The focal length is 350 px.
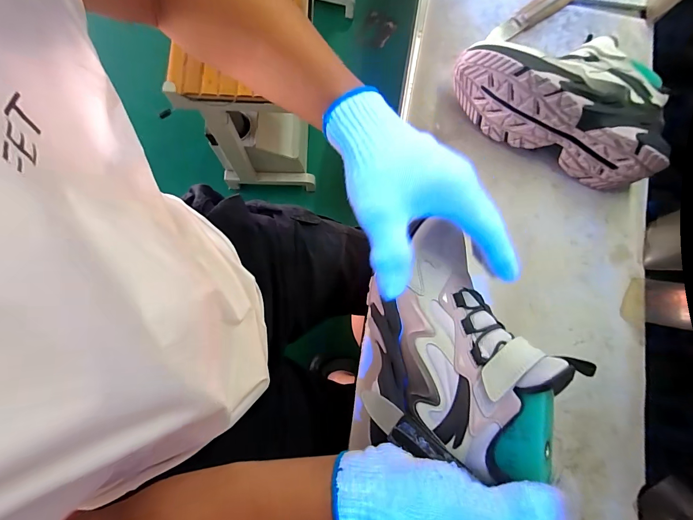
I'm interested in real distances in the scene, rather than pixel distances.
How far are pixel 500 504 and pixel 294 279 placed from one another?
1.222 ft

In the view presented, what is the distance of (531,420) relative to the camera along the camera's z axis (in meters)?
0.250

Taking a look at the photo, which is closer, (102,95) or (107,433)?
(107,433)

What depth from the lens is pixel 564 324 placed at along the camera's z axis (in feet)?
1.245

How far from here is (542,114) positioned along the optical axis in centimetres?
35.6

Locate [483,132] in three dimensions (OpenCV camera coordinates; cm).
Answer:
(16.5, -15.4, 41.7)

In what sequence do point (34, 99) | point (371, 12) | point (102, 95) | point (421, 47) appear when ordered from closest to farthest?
point (34, 99) → point (102, 95) → point (421, 47) → point (371, 12)

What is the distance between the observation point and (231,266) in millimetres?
434

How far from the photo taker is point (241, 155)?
913mm

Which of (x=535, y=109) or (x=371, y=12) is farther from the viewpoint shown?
(x=371, y=12)

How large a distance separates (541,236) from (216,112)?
684 millimetres

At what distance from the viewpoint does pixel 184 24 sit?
0.291 meters

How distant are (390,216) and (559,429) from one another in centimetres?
30.3

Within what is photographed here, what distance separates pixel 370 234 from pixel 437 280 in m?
0.086

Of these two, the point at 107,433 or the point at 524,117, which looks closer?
the point at 107,433

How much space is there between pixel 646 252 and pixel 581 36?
294 millimetres

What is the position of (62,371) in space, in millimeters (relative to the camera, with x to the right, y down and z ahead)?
(-150, 59, 183)

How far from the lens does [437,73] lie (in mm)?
436

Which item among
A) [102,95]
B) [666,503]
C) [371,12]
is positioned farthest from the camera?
[371,12]

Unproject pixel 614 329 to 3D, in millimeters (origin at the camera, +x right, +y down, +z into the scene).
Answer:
(294, 76, 379)

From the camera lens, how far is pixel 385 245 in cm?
25.4

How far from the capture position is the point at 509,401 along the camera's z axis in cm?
25.3

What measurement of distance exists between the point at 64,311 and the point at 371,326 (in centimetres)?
22.2
